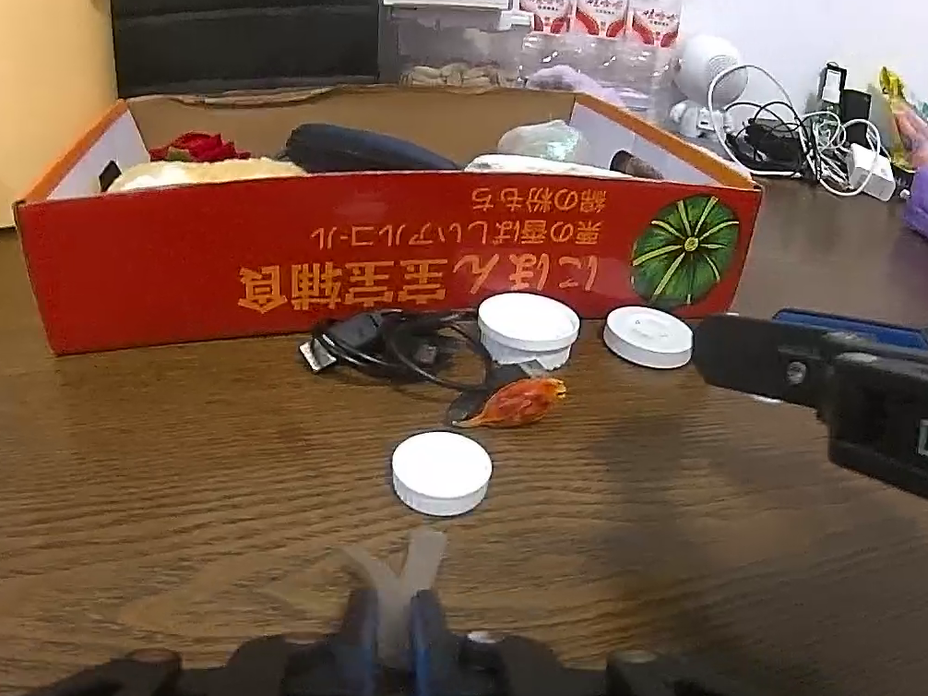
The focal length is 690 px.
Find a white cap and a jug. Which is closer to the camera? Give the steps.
White cap: at (443, 469), depth ≈ 20.9 cm
Jug: at (17, 11), depth ≈ 32.1 cm
Depths: 20.9 < 32.1
Answer: white cap
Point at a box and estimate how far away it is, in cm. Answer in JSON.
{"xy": [248, 257], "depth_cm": 25.8}
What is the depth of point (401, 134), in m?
0.450
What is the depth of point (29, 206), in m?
0.226
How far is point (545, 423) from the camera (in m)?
0.244
